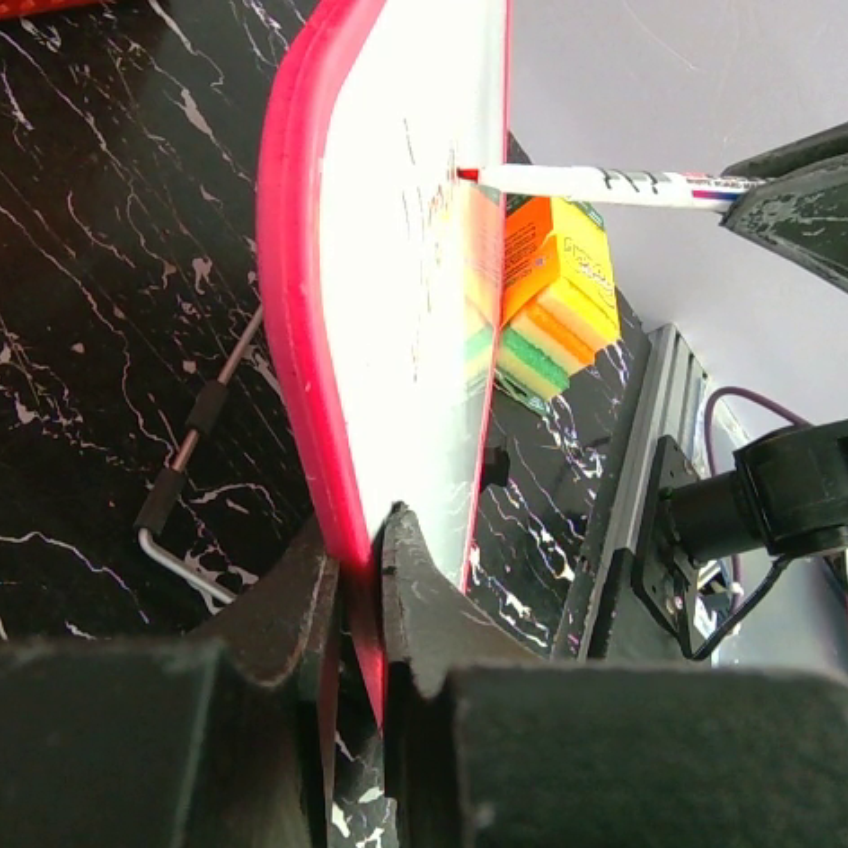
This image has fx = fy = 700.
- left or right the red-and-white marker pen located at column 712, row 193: Right.
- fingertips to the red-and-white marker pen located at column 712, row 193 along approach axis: 11.3 cm.
